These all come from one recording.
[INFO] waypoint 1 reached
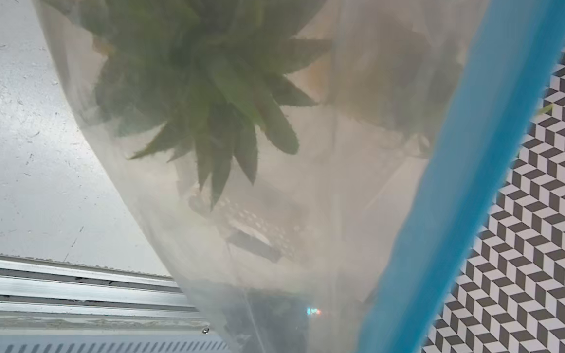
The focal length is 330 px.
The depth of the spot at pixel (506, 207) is 637 mm.
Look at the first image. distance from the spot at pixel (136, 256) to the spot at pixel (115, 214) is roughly 67 mm
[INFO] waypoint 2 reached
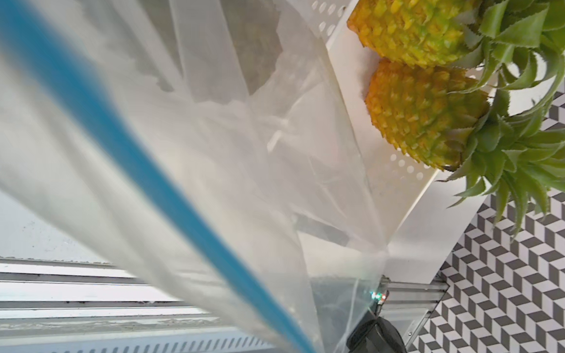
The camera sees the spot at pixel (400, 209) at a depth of 447 mm.
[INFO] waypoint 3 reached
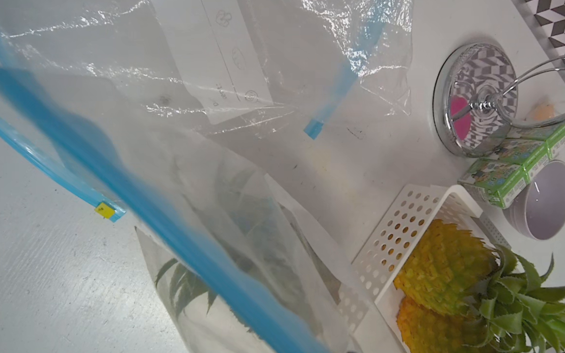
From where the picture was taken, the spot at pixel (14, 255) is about 302 mm away.
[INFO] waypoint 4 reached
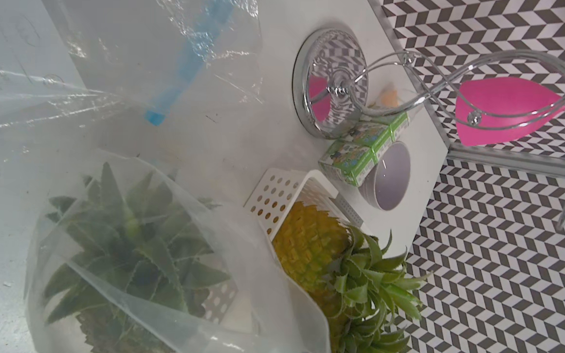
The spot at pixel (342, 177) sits 490 mm from the camera.
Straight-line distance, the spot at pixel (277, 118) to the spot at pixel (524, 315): 626 mm.
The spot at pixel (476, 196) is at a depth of 769 mm.
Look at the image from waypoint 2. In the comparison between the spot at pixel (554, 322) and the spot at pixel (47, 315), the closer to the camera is the spot at pixel (47, 315).
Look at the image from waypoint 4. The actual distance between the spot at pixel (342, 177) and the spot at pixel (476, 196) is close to 476 mm.
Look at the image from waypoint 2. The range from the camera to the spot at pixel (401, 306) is 685 mm.
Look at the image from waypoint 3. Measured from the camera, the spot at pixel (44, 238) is 307 mm away.
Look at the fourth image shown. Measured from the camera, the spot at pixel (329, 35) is 462 mm away.
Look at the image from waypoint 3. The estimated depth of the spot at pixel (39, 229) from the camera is 305 mm.
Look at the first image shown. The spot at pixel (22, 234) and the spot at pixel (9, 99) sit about 125 mm from each other.
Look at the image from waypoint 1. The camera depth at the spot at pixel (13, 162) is 291 mm.
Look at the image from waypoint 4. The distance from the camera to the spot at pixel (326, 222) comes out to 377 mm.
